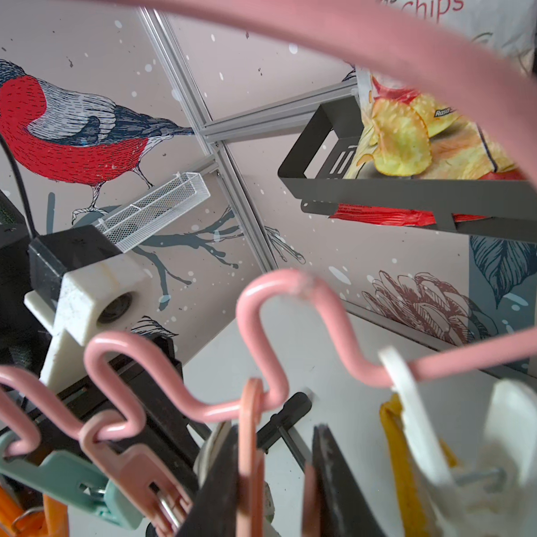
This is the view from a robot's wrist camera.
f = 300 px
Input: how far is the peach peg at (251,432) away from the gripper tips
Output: 1.5 cm
